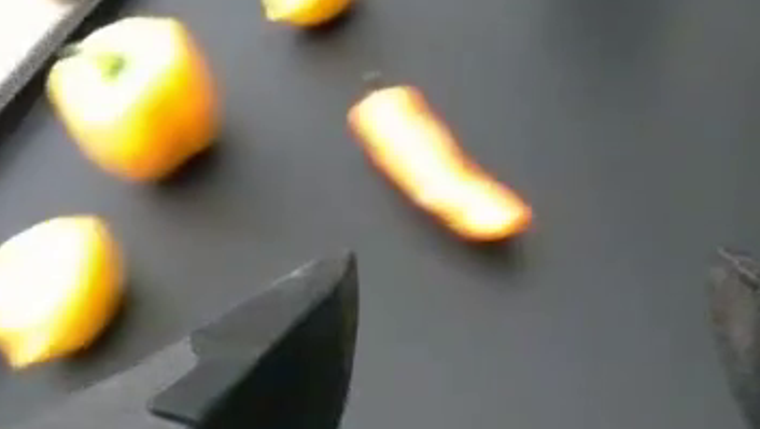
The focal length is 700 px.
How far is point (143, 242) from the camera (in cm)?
39.1
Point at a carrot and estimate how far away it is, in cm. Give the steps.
Pixel: (407, 141)
Edge pixels: (410, 195), (460, 148)
Span in pixels = sqrt((460 - 410)^2 + (195 - 148)^2) = 69 px
True span: about 3.8 cm
Depth = focal length * true span / span in pixels = 700 * 3.8 / 69 = 38.6 cm
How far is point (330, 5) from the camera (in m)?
0.485
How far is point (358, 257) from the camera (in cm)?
36.5
